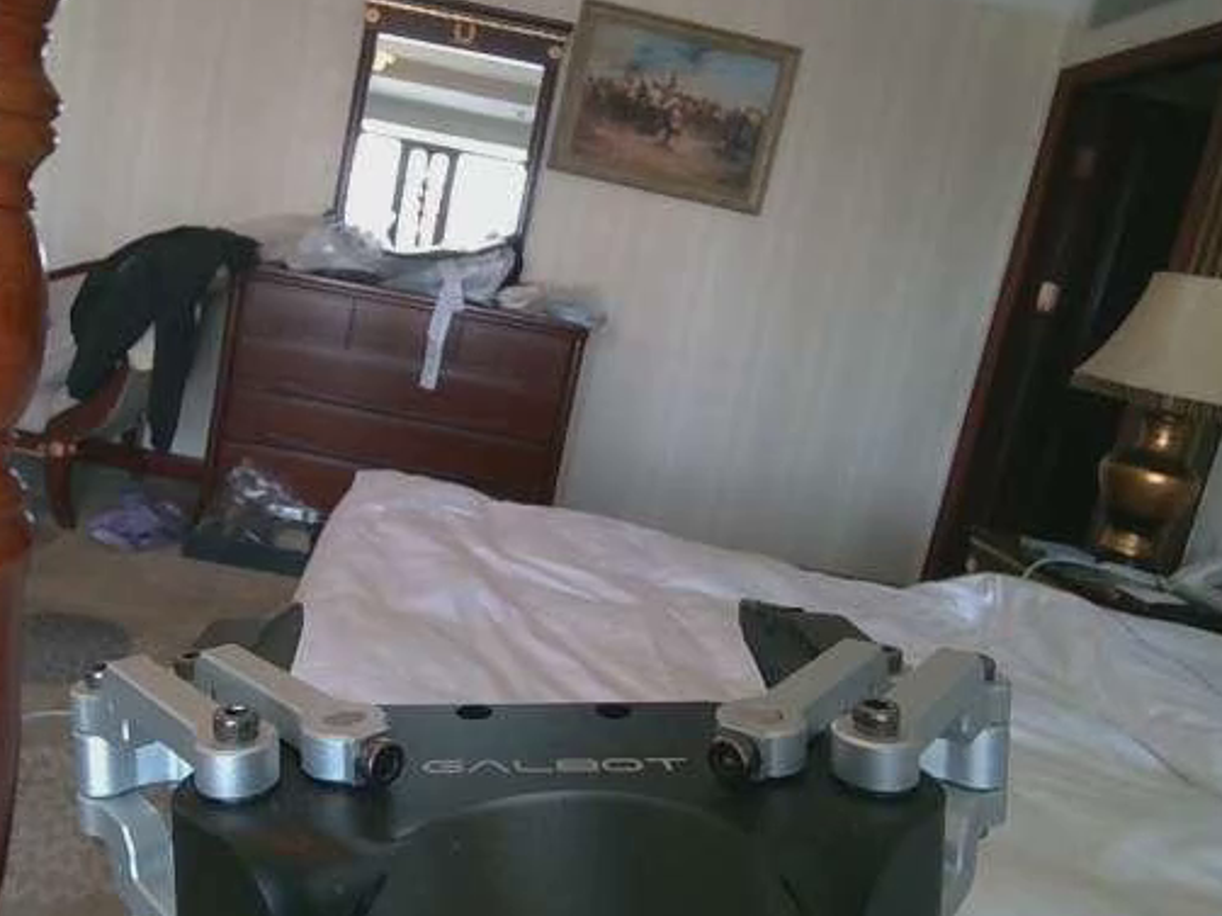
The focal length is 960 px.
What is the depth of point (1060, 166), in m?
3.457
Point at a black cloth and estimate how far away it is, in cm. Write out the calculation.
Position in the image: (154, 280)
Endpoints: (83, 287), (196, 340)
Size in pixels = sqrt((196 - 83)^2 + (340 - 287)^2) = 125 px
True size: about 38.5 cm
Distance from the camera = focal length * true size / size in pixels = 960 * 38.5 / 125 = 295.7 cm
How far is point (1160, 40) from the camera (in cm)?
300.9
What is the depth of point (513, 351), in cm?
315.4
